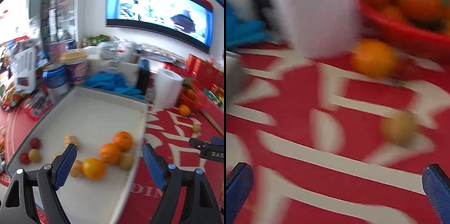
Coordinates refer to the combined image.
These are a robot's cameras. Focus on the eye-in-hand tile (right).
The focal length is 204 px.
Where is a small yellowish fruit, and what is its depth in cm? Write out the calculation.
Location: (398, 128)
Edges: (383, 137), (418, 122)
Apparent span = √((418 - 383)² + (137 - 122)²) = 38 px
Actual span ≈ 2.7 cm
Distance = focal length · actual span / apparent span = 204 · 2.7 / 38 = 14.5 cm
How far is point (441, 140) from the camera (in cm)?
14.6
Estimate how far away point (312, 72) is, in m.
0.20
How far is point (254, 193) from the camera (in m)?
0.14
